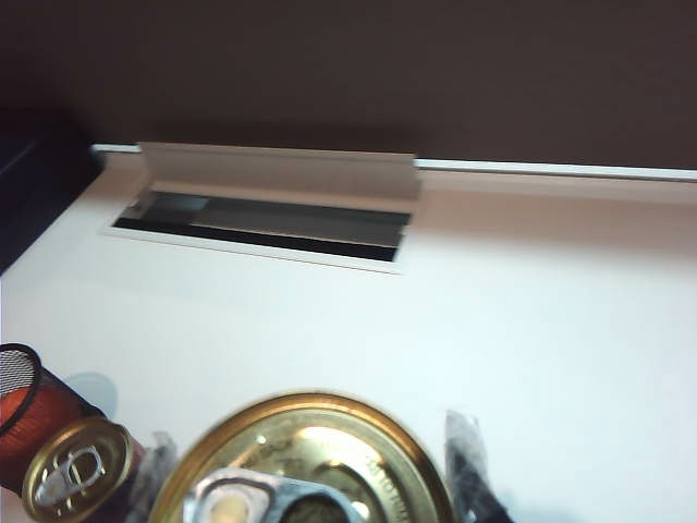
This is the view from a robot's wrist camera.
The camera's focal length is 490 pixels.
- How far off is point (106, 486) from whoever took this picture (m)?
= 0.237
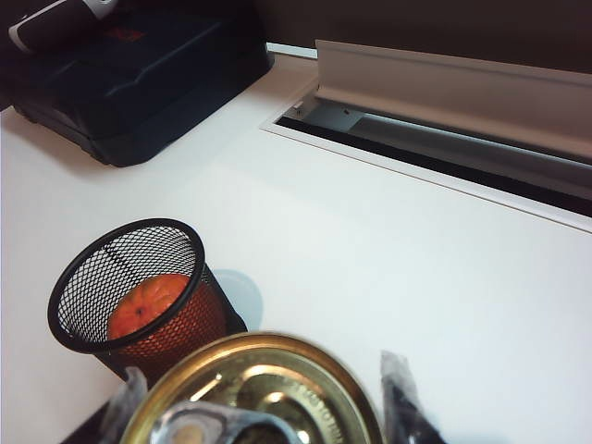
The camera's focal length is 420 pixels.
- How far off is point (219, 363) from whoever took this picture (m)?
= 0.092
